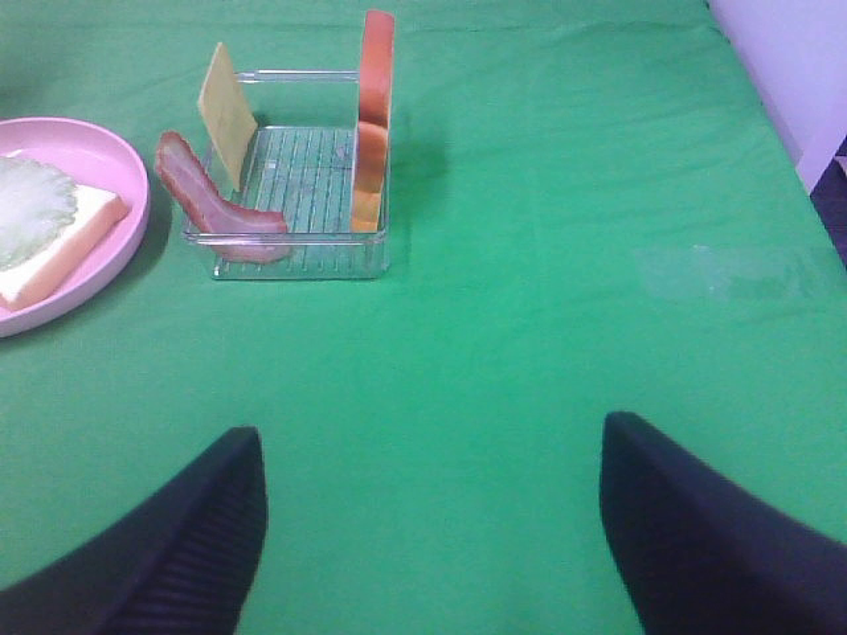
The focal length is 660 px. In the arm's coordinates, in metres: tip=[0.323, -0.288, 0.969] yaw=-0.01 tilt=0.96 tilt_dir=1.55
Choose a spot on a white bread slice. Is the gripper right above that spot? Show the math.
White bread slice: at (28, 283)
Going straight down, the gripper lands: below the picture
Gap right in the picture ≈ -0.246 m
Gap up in the picture ≈ 0.209 m
Picture right, in the arm's axes = (cos(yaw), sin(yaw)) = (cos(-0.01), sin(-0.01)) = (1.000, -0.010)
Picture up, in the arm's axes = (-sin(yaw), cos(yaw)) = (0.010, 1.000)
Move = gap right * picture right + gap up * picture up = -0.246 * (1.000, -0.010) + 0.209 * (0.010, 1.000) = (-0.244, 0.211) m
Goal = tip + move = (0.323, -0.288) + (-0.244, 0.211) = (0.079, -0.077) m
Length of the move = sqrt((-0.244)^2 + 0.211^2) = 0.323 m
Lined up (within 0.02 m)? 0.323 >= 0.02, so no
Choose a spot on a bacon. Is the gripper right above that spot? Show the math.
Bacon: at (213, 214)
Going straight down, the gripper lands: below the picture
Gap right in the picture ≈ -0.132 m
Gap up in the picture ≈ 0.254 m
Picture right, in the arm's axes = (cos(yaw), sin(yaw)) = (cos(-0.01), sin(-0.01)) = (1.000, -0.010)
Picture up, in the arm's axes = (-sin(yaw), cos(yaw)) = (0.010, 1.000)
Move = gap right * picture right + gap up * picture up = -0.132 * (1.000, -0.010) + 0.254 * (0.010, 1.000) = (-0.129, 0.255) m
Goal = tip + move = (0.323, -0.288) + (-0.129, 0.255) = (0.194, -0.033) m
Length of the move = sqrt((-0.129)^2 + 0.255^2) = 0.286 m
Lined up (within 0.02 m)? 0.286 >= 0.02, so no
